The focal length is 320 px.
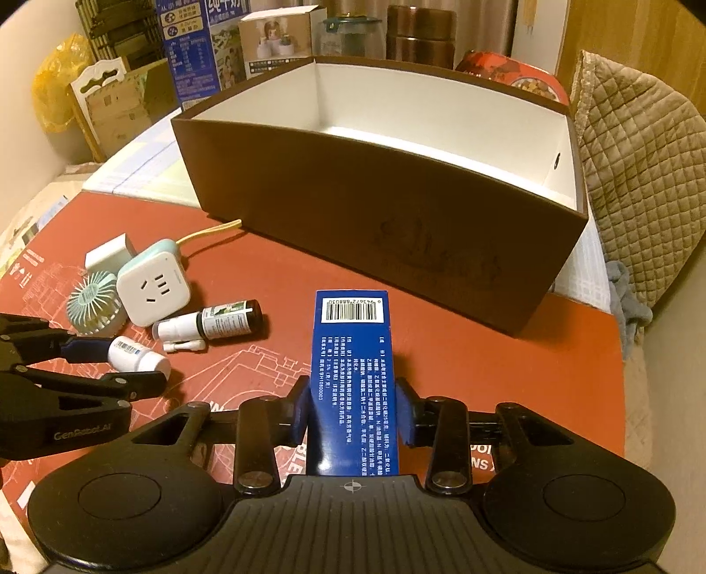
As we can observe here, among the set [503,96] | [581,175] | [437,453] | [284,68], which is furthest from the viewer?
[284,68]

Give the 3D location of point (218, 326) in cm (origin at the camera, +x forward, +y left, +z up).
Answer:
(22.3, 9.6, -1.5)

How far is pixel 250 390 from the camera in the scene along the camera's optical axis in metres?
0.214

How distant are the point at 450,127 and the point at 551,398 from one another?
32.8cm

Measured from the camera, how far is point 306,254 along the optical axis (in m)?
0.290

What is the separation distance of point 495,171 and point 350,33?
332mm

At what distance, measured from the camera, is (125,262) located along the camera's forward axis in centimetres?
26.0

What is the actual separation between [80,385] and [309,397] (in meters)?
0.119

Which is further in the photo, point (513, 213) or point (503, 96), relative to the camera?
point (503, 96)

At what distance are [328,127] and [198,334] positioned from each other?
36.6 cm

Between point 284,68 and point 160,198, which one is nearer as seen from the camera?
point 284,68

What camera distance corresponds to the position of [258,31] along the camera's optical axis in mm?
405

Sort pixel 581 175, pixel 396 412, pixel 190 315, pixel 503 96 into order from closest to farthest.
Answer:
pixel 396 412 → pixel 581 175 → pixel 190 315 → pixel 503 96

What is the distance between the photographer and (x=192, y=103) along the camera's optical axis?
18.39 inches

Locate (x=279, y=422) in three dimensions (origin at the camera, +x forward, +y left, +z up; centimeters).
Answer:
(9.1, 2.1, -3.4)

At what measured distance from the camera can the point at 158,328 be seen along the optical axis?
8.82 inches

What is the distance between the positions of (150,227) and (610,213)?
773 millimetres

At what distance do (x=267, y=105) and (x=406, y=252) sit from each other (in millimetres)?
273

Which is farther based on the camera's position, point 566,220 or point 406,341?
point 406,341

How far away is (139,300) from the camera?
22.1cm

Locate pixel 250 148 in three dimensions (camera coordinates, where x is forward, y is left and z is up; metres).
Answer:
(0.218, 0.075, 0.117)

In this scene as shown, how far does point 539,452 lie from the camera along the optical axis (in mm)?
60

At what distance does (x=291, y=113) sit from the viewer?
1.255 feet
